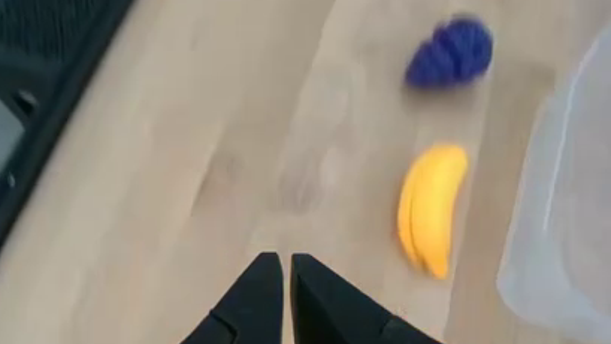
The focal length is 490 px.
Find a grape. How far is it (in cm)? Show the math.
Position in the image: (450, 54)
Edge pixels: (430, 38), (472, 80)
Apparent size = √((472 − 430)² + (80 − 38)²) = 59 px
Actual size ≈ 4.4 cm
Distance from the camera = focal length × actual size ÷ apparent size = 490 × 4.4 ÷ 59 = 36.5 cm
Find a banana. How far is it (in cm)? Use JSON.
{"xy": [430, 208], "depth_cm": 30.7}
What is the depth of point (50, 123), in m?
0.348
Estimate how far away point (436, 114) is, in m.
0.370
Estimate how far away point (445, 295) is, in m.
0.322
